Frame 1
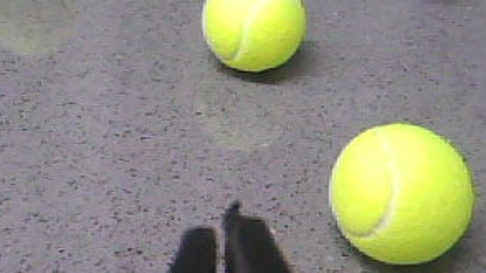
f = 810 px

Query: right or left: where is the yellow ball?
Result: right
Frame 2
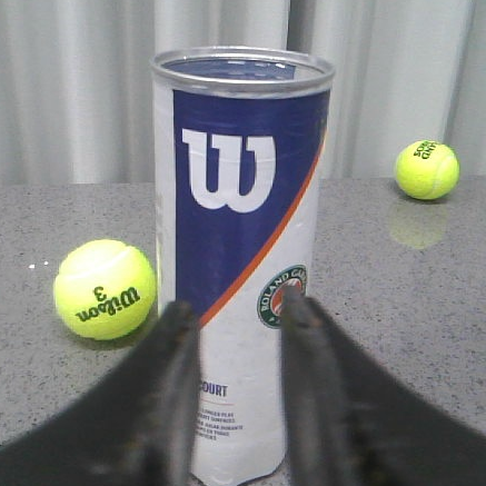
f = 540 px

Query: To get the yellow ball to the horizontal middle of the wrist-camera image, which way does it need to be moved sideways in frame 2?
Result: right
